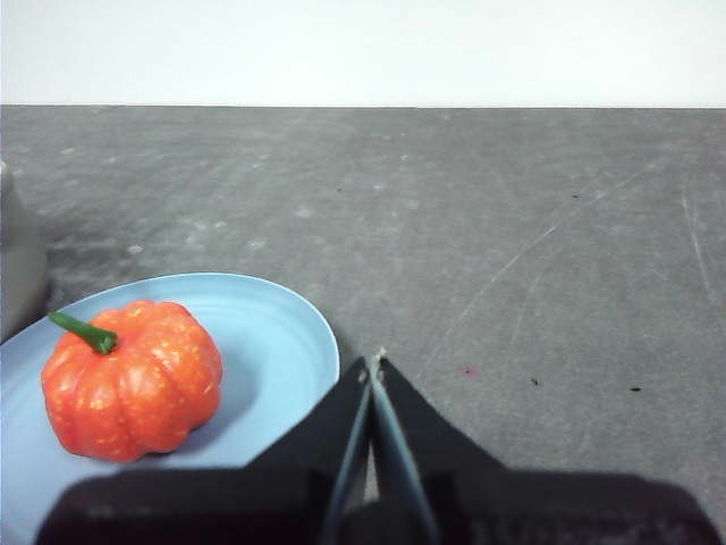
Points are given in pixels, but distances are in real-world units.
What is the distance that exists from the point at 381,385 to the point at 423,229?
337 mm

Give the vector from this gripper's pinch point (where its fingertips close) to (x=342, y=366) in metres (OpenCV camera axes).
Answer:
(-0.018, 0.031, 0.173)

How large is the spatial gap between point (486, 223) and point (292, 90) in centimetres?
44.8

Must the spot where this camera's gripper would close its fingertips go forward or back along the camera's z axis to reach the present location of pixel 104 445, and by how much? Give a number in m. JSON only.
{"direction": "forward", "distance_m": 0.095}

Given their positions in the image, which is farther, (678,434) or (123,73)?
(123,73)

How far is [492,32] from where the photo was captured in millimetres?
672

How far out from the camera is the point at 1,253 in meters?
0.288

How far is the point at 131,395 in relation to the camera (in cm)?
22.5

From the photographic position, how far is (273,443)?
0.086 m

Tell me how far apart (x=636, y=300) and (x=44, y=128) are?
77.8 cm

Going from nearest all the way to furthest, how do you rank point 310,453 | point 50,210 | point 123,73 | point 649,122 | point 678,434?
point 310,453 < point 678,434 < point 50,210 < point 649,122 < point 123,73

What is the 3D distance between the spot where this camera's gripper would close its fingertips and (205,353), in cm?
14.4

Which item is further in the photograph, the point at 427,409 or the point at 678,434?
the point at 678,434

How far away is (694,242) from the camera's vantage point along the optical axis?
0.398 metres

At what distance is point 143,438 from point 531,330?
8.91 inches

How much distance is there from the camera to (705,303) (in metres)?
0.336

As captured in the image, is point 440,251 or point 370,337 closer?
point 370,337

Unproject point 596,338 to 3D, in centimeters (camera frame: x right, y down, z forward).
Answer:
(13.7, 4.2, 31.4)

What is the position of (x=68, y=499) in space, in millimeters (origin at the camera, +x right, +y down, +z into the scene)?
(-31, 24, 53)

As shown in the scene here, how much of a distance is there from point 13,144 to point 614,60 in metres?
0.791

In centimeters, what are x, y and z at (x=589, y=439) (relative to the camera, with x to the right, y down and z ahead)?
(10.7, 8.4, 25.4)

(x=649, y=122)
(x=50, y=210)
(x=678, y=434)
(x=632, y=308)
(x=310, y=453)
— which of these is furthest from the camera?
(x=649, y=122)

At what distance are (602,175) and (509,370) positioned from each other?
0.989ft

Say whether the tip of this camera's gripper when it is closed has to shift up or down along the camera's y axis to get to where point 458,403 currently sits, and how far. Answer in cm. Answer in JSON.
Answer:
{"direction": "down", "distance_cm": 4.6}

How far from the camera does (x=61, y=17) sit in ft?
2.473

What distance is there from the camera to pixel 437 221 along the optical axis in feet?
1.473

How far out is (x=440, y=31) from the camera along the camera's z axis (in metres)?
0.682
